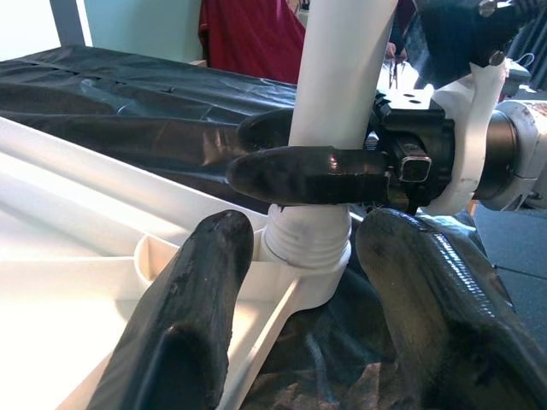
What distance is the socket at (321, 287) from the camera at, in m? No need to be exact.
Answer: 0.19
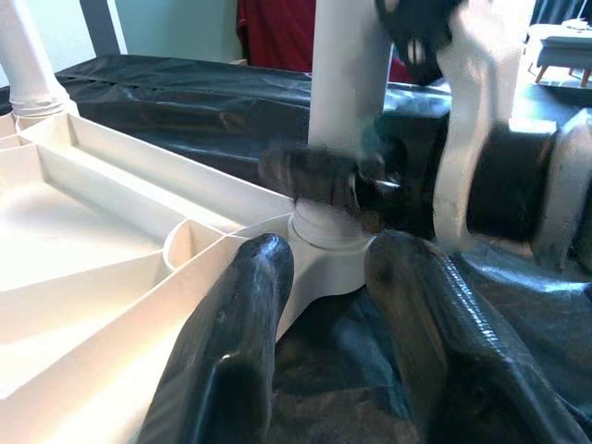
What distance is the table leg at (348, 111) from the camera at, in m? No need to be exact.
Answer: 0.17
